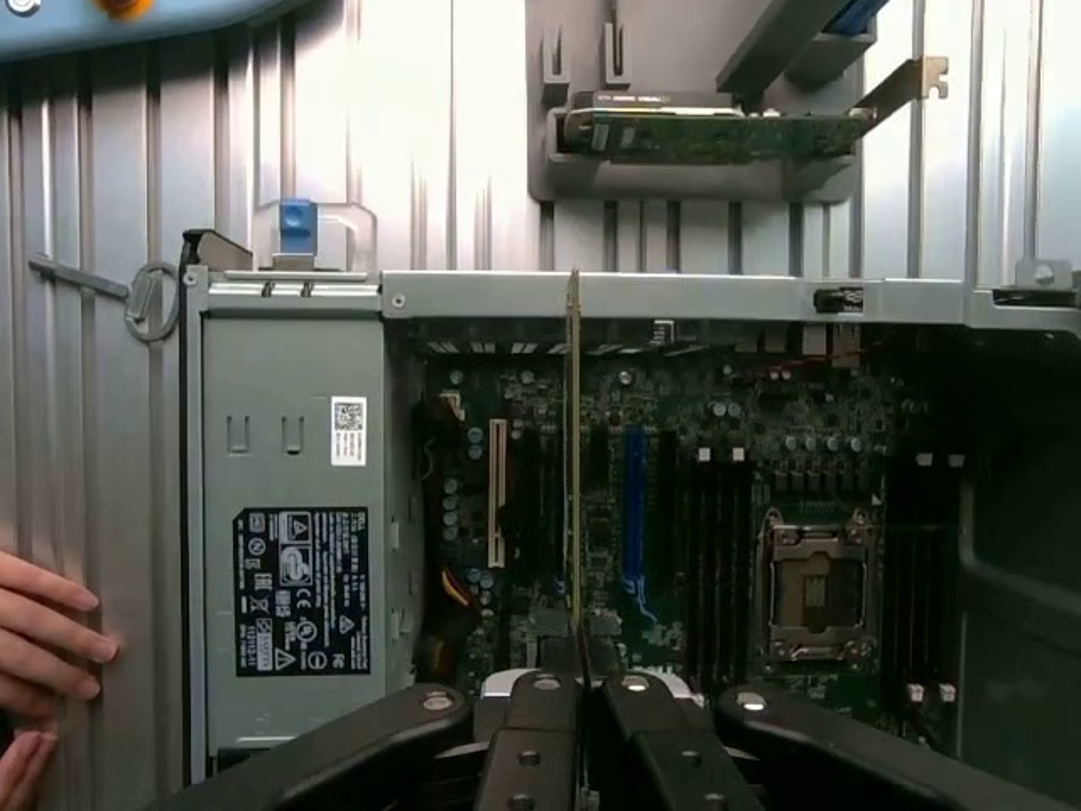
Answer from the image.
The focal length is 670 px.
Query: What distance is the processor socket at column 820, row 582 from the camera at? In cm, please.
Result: I'd estimate 40.7 cm.
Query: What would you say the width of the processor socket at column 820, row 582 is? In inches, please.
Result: It's about 2.9 in across.
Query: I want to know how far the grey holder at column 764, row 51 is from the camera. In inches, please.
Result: The camera is 14.0 in from the grey holder at column 764, row 51.
